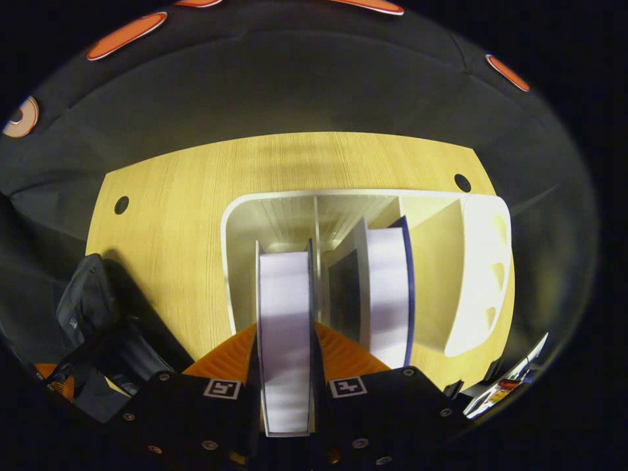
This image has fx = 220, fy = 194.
Say which is more distant from the camera: pixel (252,369) or pixel (234,222).
Pixel (234,222), it's more distant.
Which has the lower depth value, the book at (285,328) or pixel (143,369)?
The book at (285,328).
how much further back is pixel (152,163) compared to pixel (402,311)
In cm, please. Roughly is fine.
Estimated 25 cm.
Need depth of pixel (366,369) from the camera. In cm, please. Roughly is fine.
8 cm.
Say how far pixel (234,222) is from the book at (285,328). In cm, please. Roughly is fine.
Roughly 11 cm in a straight line.
Estimate depth: pixel (99,228). In cm, please. Roughly is fine.
The depth is 32 cm.
